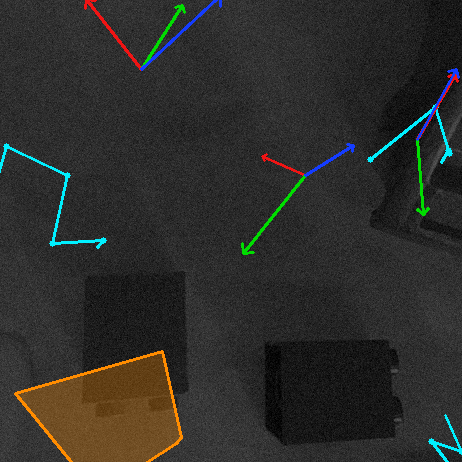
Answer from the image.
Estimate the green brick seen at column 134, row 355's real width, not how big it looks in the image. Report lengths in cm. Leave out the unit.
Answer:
3.2
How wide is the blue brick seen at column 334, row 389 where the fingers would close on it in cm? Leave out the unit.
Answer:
3.2
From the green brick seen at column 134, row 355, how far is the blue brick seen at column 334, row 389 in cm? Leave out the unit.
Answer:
6.5
